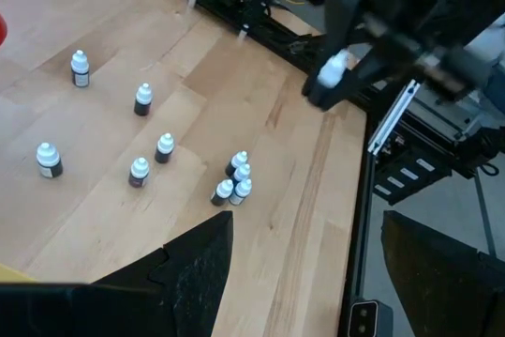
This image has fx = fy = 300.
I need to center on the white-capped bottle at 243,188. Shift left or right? Left
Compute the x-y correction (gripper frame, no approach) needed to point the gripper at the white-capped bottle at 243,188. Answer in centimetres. Left: 4.3 centimetres and down: 8.7 centimetres
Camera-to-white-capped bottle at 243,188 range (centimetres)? 36.6 centimetres
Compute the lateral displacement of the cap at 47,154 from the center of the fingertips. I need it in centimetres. Left: 22.2 centimetres
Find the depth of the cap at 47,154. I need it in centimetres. 28.5 centimetres
